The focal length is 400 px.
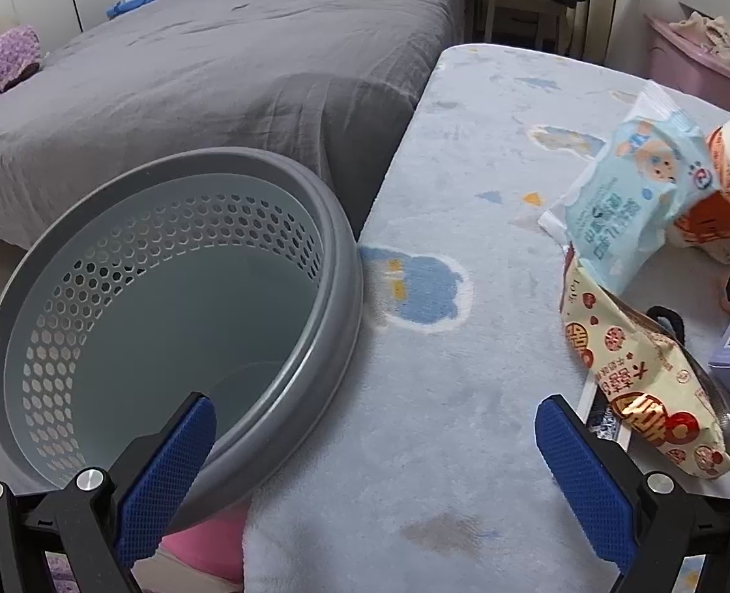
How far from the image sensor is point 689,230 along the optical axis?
0.18 meters

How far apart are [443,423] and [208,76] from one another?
417mm

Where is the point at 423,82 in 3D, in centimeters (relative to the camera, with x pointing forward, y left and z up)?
(40.9, -6.6, 24.5)

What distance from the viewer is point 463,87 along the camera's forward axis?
373mm

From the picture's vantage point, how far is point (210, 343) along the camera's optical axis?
399mm

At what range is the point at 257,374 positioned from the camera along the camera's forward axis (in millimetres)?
417

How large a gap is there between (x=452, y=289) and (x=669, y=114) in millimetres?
153

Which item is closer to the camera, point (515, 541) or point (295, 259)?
point (515, 541)

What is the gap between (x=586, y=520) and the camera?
73 millimetres

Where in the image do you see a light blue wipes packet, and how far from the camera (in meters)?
[631,201], 0.163 meters

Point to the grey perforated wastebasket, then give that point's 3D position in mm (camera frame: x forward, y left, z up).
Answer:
[168,305], at (349, 187, -10)

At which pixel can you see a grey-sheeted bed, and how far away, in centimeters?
[220,64], 38.0 centimeters

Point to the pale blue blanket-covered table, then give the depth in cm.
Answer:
(442, 371), 17.6 cm

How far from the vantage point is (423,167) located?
277 millimetres

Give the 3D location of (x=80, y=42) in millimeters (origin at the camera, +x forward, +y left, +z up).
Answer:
(1057, 1164, 1011)

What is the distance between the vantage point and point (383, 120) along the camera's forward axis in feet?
1.15

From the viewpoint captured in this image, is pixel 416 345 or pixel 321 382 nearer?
pixel 321 382

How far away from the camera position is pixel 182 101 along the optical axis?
36.0 cm

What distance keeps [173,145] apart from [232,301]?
18.2cm

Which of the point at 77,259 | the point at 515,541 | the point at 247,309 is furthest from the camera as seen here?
the point at 247,309

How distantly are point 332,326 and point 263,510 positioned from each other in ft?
0.27
